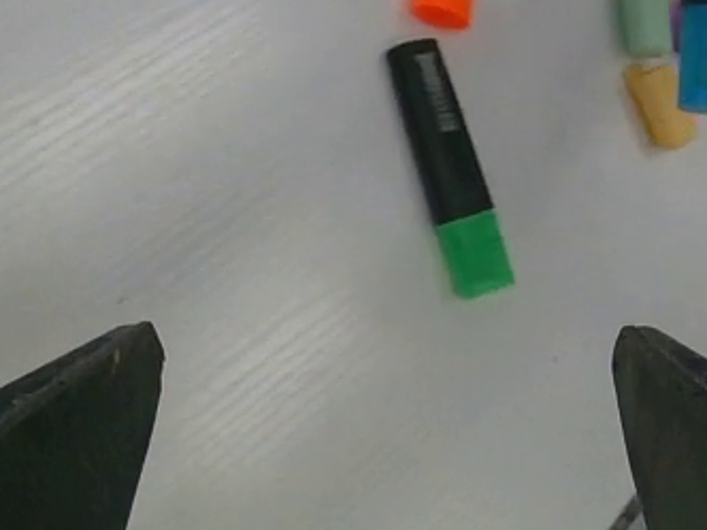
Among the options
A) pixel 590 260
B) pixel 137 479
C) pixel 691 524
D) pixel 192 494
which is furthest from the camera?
pixel 590 260

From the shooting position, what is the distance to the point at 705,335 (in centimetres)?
40.9

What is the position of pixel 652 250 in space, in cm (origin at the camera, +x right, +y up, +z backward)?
(14.6, 0.7, -39.6)

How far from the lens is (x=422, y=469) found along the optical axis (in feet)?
1.063

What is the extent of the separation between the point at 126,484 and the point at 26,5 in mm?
186

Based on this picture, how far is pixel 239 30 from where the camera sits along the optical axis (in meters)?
0.302

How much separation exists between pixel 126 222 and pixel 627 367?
18.4cm

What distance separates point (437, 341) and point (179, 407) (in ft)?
0.345

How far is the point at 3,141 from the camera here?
0.262m

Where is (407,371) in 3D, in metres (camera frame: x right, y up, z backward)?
(0.021, -0.041, -0.324)

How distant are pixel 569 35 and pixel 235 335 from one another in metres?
0.212

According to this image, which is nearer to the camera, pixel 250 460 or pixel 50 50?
pixel 50 50

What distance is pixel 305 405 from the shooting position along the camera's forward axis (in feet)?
0.993

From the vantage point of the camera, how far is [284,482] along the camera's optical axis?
296 millimetres

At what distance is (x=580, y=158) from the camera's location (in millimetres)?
377

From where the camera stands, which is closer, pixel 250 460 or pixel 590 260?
pixel 250 460

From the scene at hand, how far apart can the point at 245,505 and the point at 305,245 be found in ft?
0.305

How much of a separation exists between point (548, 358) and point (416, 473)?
81 mm

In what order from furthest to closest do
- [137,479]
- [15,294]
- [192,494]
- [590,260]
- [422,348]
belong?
[590,260] > [422,348] > [192,494] > [15,294] > [137,479]

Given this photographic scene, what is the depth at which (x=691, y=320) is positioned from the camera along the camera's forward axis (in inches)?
15.91

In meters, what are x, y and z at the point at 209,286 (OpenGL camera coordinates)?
(-0.049, -0.007, -0.289)

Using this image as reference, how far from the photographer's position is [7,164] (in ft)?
0.858

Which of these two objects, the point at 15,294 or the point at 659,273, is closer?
the point at 15,294
